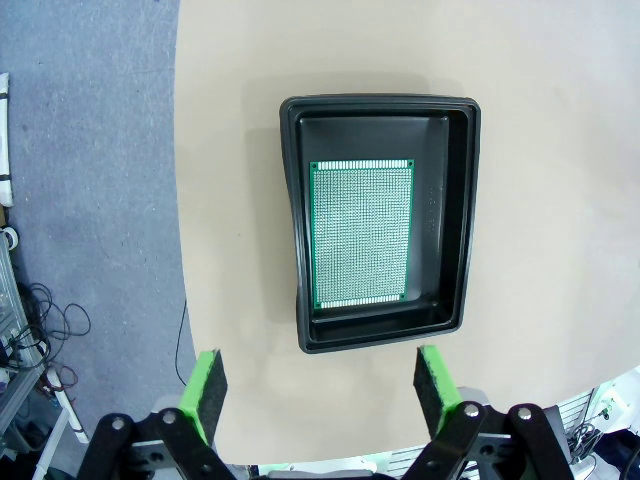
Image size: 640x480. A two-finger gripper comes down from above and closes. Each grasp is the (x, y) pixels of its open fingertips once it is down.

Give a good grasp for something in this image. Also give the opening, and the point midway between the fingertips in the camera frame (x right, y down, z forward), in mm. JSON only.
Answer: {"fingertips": [[329, 354], [349, 298]], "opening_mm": 57, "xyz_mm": [16, 70, 299]}

